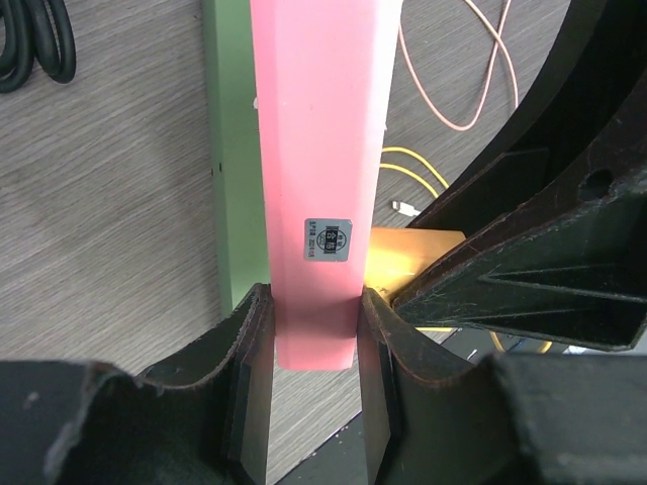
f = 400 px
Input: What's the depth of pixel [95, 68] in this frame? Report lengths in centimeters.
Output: 23.7 cm
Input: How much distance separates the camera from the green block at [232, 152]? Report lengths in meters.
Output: 0.227 m
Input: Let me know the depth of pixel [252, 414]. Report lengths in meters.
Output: 0.092 m
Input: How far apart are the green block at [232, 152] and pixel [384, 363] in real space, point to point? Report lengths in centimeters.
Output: 17.7 cm
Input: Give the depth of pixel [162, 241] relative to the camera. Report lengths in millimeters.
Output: 259 mm
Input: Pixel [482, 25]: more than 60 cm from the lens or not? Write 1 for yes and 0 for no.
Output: 0
